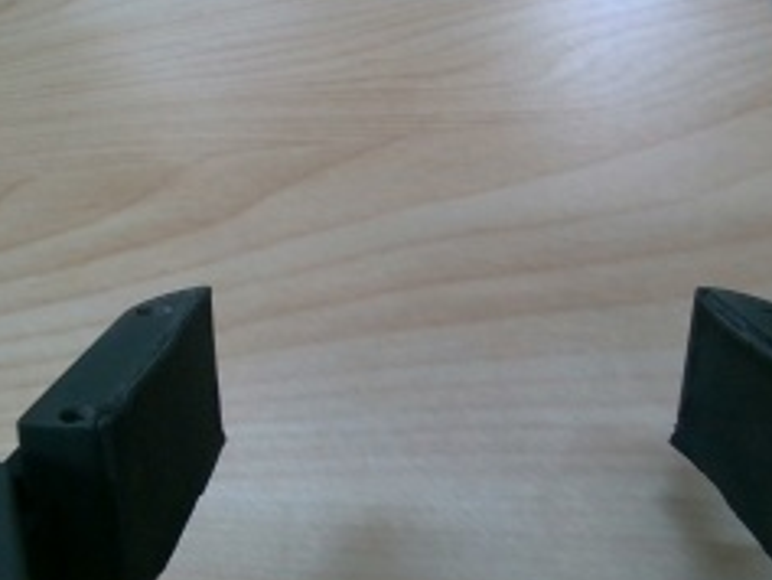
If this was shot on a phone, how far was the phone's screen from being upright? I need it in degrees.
Approx. 53°
